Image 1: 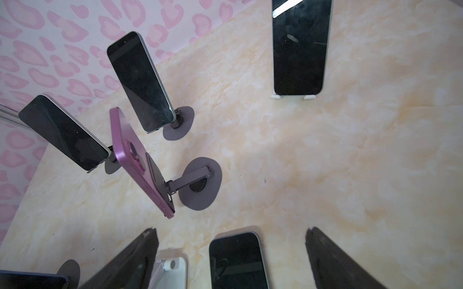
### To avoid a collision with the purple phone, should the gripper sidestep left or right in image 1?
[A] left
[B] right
[B] right

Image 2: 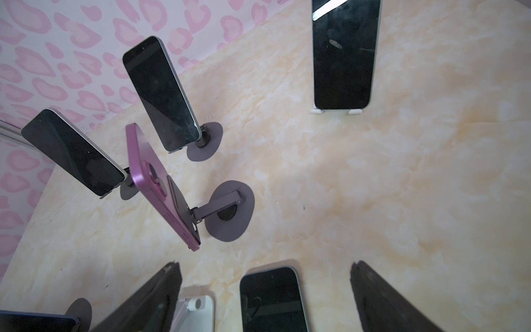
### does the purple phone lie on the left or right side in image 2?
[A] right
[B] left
[B] left

